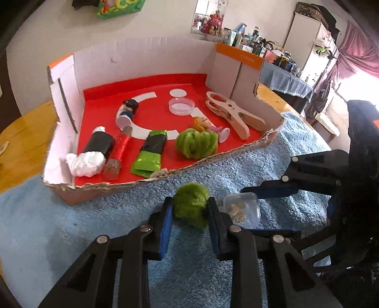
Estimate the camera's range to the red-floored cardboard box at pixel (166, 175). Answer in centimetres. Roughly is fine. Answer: about 10 centimeters
